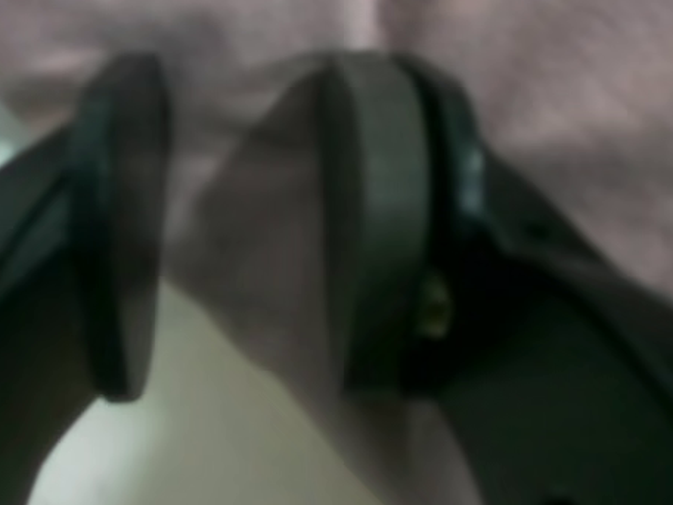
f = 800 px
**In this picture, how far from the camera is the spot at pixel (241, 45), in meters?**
0.112 meters

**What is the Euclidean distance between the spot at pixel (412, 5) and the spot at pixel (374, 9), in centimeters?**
0.6 centimeters

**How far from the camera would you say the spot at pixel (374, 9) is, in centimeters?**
11.6 centimeters

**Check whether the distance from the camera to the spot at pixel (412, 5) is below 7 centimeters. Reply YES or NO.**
NO

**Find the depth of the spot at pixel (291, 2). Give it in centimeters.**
11.2 centimeters

